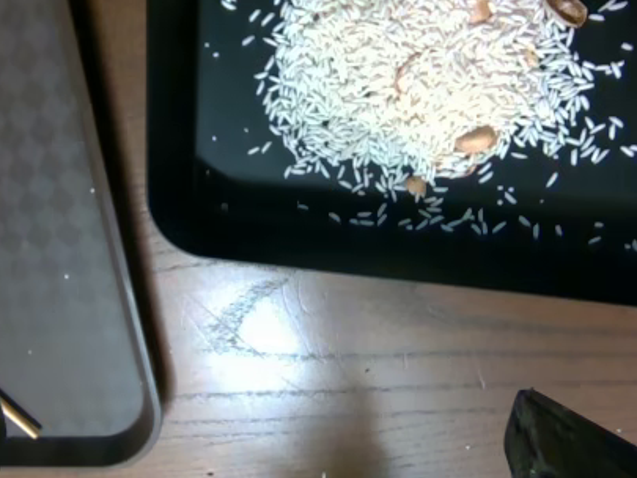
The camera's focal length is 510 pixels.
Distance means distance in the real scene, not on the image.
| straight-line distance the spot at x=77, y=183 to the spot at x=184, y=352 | 4.3 inches |
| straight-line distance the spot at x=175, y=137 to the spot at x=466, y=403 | 8.0 inches |
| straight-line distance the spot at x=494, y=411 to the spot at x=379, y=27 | 8.0 inches |
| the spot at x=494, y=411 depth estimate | 11.2 inches |
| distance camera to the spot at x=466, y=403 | 11.1 inches |
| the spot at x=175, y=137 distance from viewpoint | 8.7 inches |
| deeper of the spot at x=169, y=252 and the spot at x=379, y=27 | the spot at x=169, y=252 |
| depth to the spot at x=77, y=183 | 9.6 inches |
